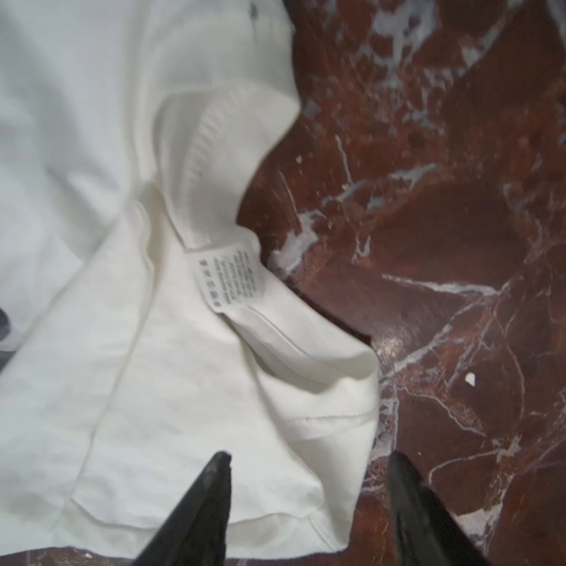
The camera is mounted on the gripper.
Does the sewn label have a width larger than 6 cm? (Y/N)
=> N.
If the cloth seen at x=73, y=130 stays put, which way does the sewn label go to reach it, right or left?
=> Left.
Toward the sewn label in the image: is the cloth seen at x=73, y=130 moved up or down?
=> Down.
